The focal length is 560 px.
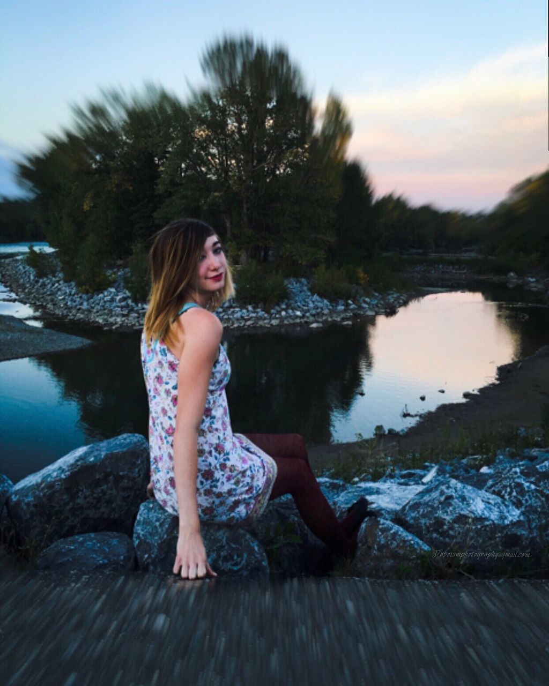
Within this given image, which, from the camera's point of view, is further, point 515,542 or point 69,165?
point 69,165

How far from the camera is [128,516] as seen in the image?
112 inches

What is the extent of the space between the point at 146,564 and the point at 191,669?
84 centimetres

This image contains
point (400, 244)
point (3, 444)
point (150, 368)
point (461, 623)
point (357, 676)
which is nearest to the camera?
point (357, 676)

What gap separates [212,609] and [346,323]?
1885 centimetres

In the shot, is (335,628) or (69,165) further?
(69,165)

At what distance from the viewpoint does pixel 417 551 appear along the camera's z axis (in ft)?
7.21

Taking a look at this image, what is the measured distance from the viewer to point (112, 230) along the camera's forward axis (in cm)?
2784

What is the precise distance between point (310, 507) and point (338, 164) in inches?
1138

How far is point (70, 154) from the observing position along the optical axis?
30359 millimetres

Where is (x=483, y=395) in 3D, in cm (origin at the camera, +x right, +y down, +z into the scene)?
(405, 102, 1086)

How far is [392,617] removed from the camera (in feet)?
5.44

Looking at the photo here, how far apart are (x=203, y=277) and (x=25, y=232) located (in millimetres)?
73423

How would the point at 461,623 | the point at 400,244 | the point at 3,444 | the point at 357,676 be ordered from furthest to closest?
the point at 400,244 → the point at 3,444 → the point at 461,623 → the point at 357,676

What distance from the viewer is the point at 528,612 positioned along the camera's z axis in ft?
5.63

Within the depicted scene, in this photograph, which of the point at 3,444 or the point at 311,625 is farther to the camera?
the point at 3,444

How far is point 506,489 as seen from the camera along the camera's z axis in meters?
2.78

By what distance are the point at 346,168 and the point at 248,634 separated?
3327cm

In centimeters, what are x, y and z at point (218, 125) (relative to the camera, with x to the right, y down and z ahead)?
(-229, -889, 2291)

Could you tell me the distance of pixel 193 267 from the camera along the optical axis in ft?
6.61

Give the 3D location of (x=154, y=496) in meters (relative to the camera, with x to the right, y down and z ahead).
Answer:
(-0.51, 0.65, 2.38)

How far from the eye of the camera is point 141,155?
27.5m

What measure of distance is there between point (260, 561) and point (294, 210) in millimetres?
22779
